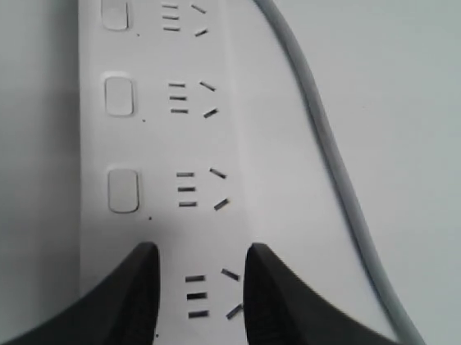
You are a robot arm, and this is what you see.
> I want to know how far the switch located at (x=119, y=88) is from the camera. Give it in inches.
6.8 in
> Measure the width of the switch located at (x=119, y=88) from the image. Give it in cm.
1.1 cm
